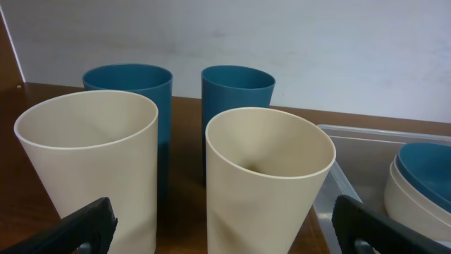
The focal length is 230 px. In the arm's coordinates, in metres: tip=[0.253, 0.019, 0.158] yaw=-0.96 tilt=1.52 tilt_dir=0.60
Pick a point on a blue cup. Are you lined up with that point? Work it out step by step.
Blue cup: pixel (144, 80)
Spot straight below the gripper: below the picture
Offset right in the picture ≈ -0.100 m
Offset up in the picture ≈ 0.211 m
Picture right, in the arm's axes = (cos(yaw), sin(yaw)) = (cos(-0.96), sin(-0.96)) = (0.574, -0.819)
Picture up, in the arm's axes = (-sin(yaw), cos(yaw)) = (0.819, 0.574)
Move = offset right × picture right + offset up × picture up = -0.100 × (0.574, -0.819) + 0.211 × (0.819, 0.574) = (0.115, 0.203) m
Goal = tip + move = (0.253, 0.019) + (0.115, 0.203) = (0.368, 0.222) m
Distance to move = √(0.115² + 0.203²) = 0.233 m
Lined up (within 0.02 m)? 0.233 ≥ 0.02, so no
